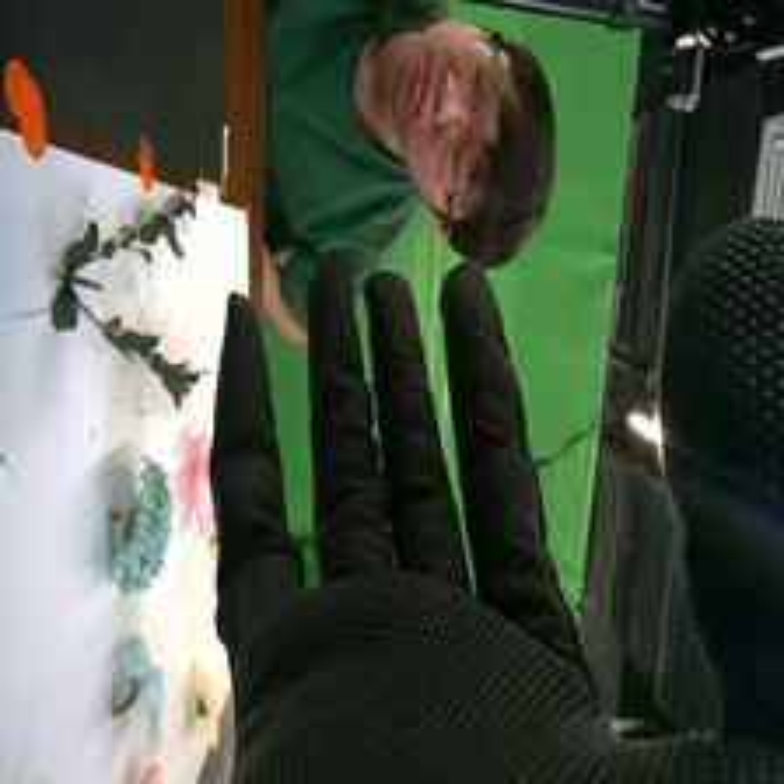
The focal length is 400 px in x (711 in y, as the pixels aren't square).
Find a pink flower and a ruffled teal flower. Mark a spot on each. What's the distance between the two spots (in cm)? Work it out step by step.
Pink flower: pixel (190, 481), depth ≈ 32.7 cm
Ruffled teal flower: pixel (141, 540), depth ≈ 22.3 cm
Difference in the image plane ≈ 2.7 cm
Depth difference = 32.7 − 22.3 = 10.4 cm
Straight-line distance = √(difference in the image plane² + depth difference²) = √(2.7² + 10.4²) = 10.7 cm
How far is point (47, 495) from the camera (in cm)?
18.4
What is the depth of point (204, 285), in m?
0.34
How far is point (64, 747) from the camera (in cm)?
20.1
